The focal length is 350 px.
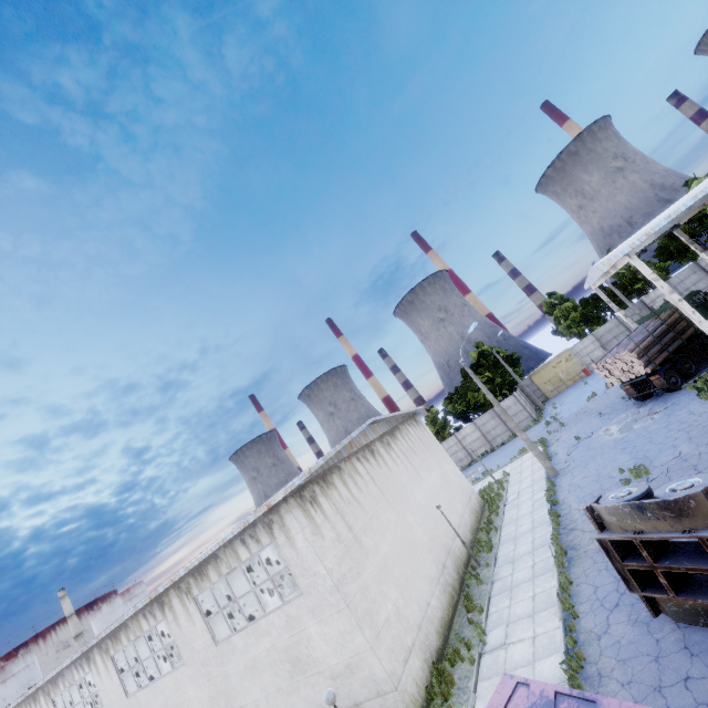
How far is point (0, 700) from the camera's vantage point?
69250mm

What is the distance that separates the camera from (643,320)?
25.3 meters

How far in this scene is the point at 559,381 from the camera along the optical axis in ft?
147

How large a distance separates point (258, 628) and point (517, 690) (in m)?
11.1

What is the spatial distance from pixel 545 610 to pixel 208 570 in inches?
496

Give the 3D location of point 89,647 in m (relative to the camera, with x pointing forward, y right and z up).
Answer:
(17.94, -13.43, -14.88)

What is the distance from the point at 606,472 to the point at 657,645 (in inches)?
424

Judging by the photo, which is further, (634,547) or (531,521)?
(531,521)

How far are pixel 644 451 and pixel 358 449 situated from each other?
13723 mm

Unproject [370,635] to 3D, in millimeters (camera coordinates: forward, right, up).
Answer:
(11445, 519, -9103)

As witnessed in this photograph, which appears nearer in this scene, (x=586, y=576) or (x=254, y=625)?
(x=586, y=576)

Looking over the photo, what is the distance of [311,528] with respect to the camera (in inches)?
496

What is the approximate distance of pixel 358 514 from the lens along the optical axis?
14852 mm

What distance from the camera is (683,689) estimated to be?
23.6 ft

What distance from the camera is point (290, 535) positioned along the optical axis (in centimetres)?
1246

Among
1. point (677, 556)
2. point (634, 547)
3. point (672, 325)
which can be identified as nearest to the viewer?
point (677, 556)

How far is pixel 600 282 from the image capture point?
2861cm

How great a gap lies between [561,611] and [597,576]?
1.72m

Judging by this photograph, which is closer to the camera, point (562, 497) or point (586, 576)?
point (586, 576)

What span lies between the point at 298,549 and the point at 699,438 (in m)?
17.0

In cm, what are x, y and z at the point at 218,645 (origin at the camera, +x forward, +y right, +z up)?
(1430, -547, -1177)

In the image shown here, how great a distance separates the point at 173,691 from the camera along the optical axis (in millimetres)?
15703

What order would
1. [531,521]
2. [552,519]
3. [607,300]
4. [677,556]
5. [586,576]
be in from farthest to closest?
[607,300], [531,521], [552,519], [586,576], [677,556]
